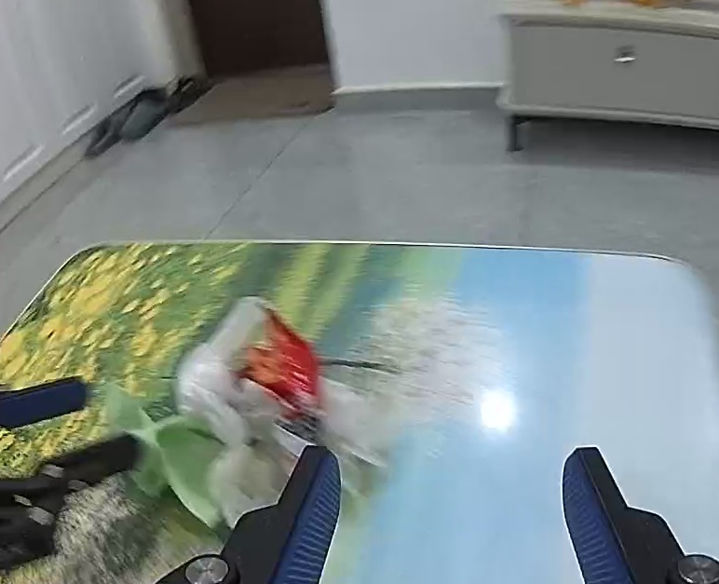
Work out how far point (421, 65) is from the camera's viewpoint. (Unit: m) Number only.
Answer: 1.79
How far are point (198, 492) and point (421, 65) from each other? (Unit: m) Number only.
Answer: 1.75
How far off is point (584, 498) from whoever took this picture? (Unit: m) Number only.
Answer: 0.10
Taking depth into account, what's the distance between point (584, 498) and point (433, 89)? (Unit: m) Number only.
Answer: 1.87
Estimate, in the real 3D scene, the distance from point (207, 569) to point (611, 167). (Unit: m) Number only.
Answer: 1.55
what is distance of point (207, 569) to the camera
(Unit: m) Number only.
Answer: 0.08
